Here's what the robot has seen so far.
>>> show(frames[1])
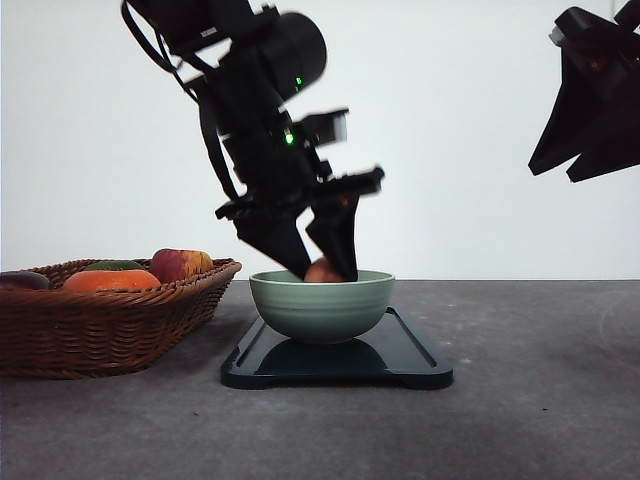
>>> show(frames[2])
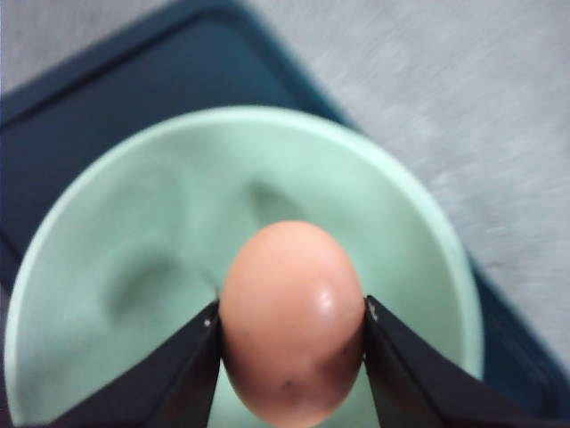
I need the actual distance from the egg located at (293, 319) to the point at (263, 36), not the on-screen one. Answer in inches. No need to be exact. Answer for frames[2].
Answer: 6 inches
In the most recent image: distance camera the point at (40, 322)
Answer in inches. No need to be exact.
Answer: 5 inches
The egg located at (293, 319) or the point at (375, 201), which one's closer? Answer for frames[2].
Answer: The egg located at (293, 319)
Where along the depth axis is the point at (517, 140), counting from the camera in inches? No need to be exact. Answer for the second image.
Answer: 8 inches
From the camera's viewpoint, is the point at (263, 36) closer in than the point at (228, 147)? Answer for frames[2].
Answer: No
